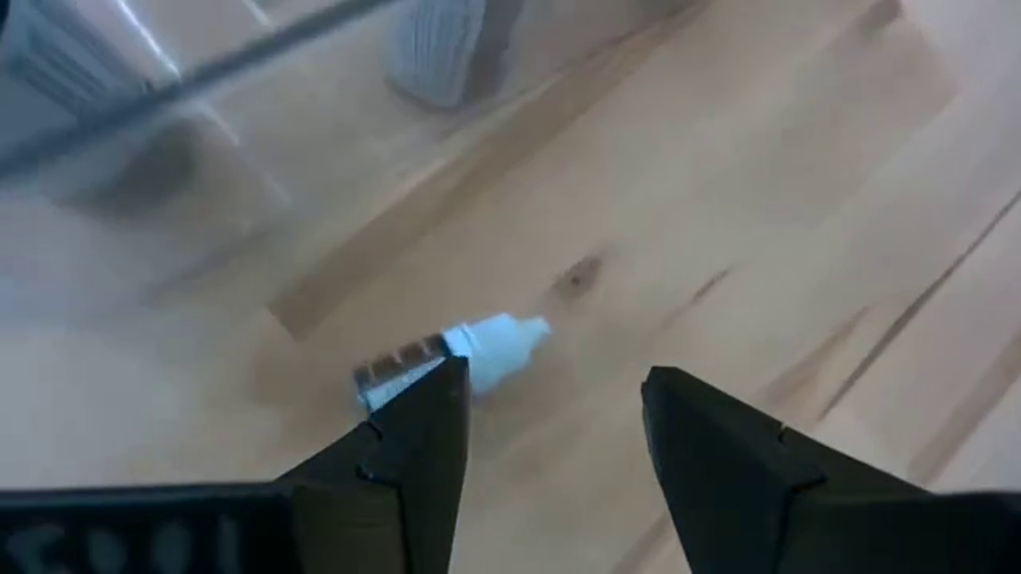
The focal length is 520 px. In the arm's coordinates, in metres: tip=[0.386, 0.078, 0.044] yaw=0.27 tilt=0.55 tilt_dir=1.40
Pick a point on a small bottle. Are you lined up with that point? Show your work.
Small bottle: at (495, 342)
Going straight down, the gripper lands at: (521, 379)
Gap right in the image ≈ -0.008 m
Gap up in the image ≈ 0.010 m
Image right, in the arm's axes = (cos(yaw), sin(yaw)) = (cos(0.27), sin(0.27)) = (0.964, 0.267)
Image up, in the arm's axes = (-sin(yaw), cos(yaw)) = (-0.267, 0.964)
Move = gap right · image right + gap up · image up = -0.008 · (0.964, 0.267) + 0.010 · (-0.267, 0.964) = (-0.010, 0.008) m
New position = tip + move = (0.386, 0.078) + (-0.010, 0.008) = (0.376, 0.086) m
Distance to move = √((-0.010)² + 0.008²) = 0.013 m
Lined up (within 0.02 m)? 0.013 < 0.02, so yes
